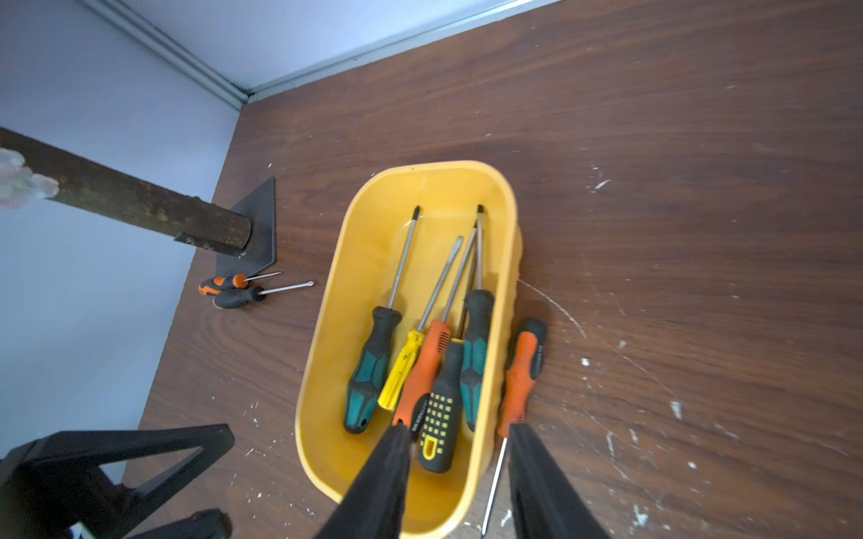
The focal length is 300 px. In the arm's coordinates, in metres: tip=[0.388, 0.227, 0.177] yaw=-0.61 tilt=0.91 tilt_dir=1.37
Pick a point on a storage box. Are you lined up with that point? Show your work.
Storage box: pixel (327, 336)
Going straight down, the gripper lands at: (543, 411)
Gap right in the picture ≈ -0.173 m
Gap up in the picture ≈ 0.056 m
Picture right, in the arm's axes = (cos(yaw), sin(yaw)) = (cos(-0.61), sin(-0.61)) = (0.820, -0.573)
Picture up, in the arm's axes = (-sin(yaw), cos(yaw)) = (0.573, 0.820)
Move = gap right × picture right + gap up × picture up = -0.173 × (0.820, -0.573) + 0.056 × (0.573, 0.820) = (-0.110, 0.145) m
Goal = tip + move = (0.388, 0.227) + (-0.110, 0.145) = (0.278, 0.372) m
Length of the move = √((-0.110)² + 0.145²) = 0.182 m
Lined up (within 0.02 m)? 0.182 ≥ 0.02, so no
